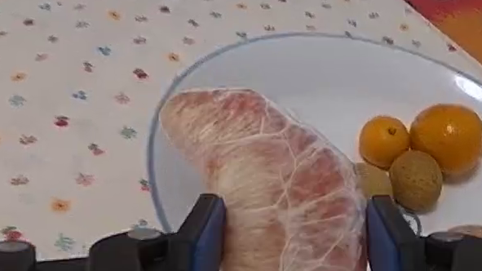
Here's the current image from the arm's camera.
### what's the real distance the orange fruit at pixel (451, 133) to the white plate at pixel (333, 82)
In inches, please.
2.7 in

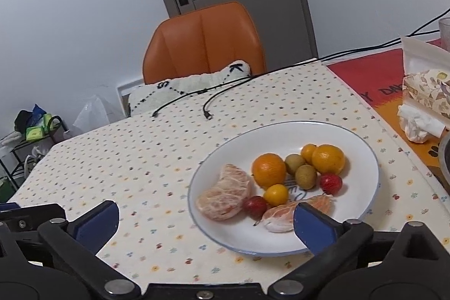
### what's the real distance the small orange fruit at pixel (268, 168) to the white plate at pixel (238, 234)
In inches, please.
3.1 in

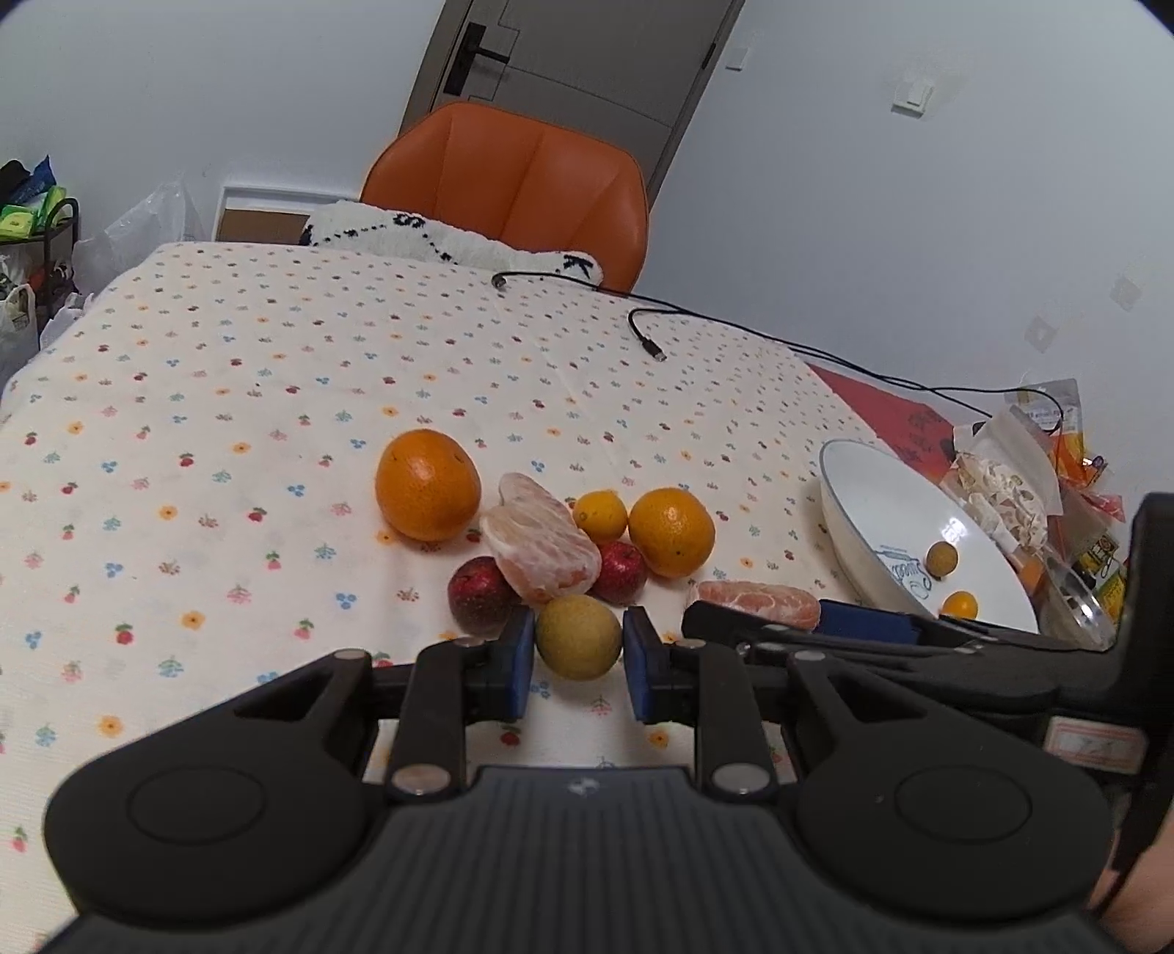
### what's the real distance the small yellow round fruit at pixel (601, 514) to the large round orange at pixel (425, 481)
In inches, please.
2.9 in

